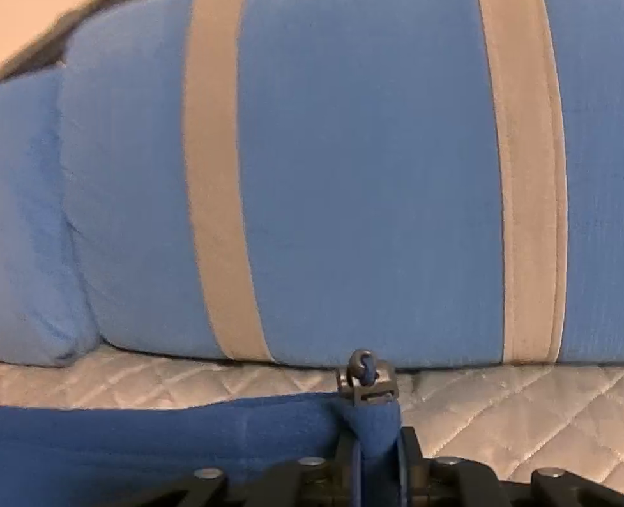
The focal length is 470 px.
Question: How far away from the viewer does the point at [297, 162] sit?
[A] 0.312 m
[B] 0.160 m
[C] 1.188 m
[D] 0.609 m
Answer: [A]

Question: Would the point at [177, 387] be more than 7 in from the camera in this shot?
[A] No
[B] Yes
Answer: [B]

